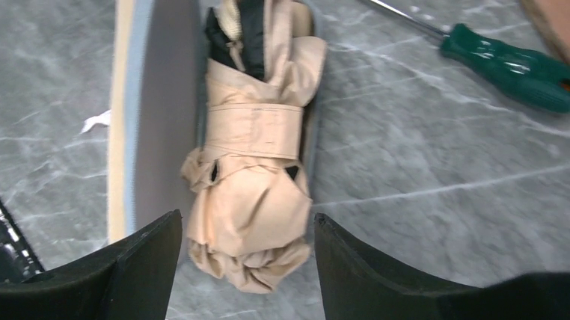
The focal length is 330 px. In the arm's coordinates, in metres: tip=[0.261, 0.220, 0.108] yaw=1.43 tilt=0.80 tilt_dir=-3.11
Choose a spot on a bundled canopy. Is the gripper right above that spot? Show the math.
Bundled canopy: pixel (242, 172)
Spot straight below the gripper: (257, 207)
Gap right in the image ≈ -0.010 m
Gap up in the image ≈ 0.019 m
Image right, in the arm's axes = (cos(yaw), sin(yaw)) = (cos(1.43), sin(1.43)) = (0.140, 0.990)
Image up, in the arm's axes = (-sin(yaw), cos(yaw)) = (-0.990, 0.140)
Move = gap right × image right + gap up × image up = -0.010 × (0.140, 0.990) + 0.019 × (-0.990, 0.140) = (-0.020, -0.007) m
Goal = tip + move = (0.261, 0.220) + (-0.020, -0.007) = (0.241, 0.213) m
Distance to move = √((-0.020)² + (-0.007)²) = 0.021 m
Lined up (within 0.02 m)? 0.021 ≥ 0.02, so no
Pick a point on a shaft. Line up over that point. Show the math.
Shaft: pixel (431, 30)
Spot straight below the gripper: (257, 207)
Gap right in the image ≈ 0.105 m
Gap up in the image ≈ 0.111 m
Image right, in the arm's axes = (cos(yaw), sin(yaw)) = (cos(1.43), sin(1.43)) = (0.140, 0.990)
Image up, in the arm's axes = (-sin(yaw), cos(yaw)) = (-0.990, 0.140)
Move = gap right × image right + gap up × image up = 0.105 × (0.140, 0.990) + 0.111 × (-0.990, 0.140) = (-0.095, 0.119) m
Goal = tip + move = (0.261, 0.220) + (-0.095, 0.119) = (0.166, 0.339) m
Distance to move = √((-0.095)² + 0.119²) = 0.152 m
Already lined up (within 0.02 m)? 0.152 ≥ 0.02, so no
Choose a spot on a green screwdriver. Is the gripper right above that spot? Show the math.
Green screwdriver: pixel (524, 72)
Spot straight below the gripper: (257, 207)
Gap right in the image ≈ 0.154 m
Gap up in the image ≈ 0.077 m
Image right, in the arm's axes = (cos(yaw), sin(yaw)) = (cos(1.43), sin(1.43)) = (0.140, 0.990)
Image up, in the arm's axes = (-sin(yaw), cos(yaw)) = (-0.990, 0.140)
Move = gap right × image right + gap up × image up = 0.154 × (0.140, 0.990) + 0.077 × (-0.990, 0.140) = (-0.055, 0.163) m
Goal = tip + move = (0.261, 0.220) + (-0.055, 0.163) = (0.206, 0.383) m
Distance to move = √((-0.055)² + 0.163²) = 0.172 m
Lined up (within 0.02 m)? 0.172 ≥ 0.02, so no
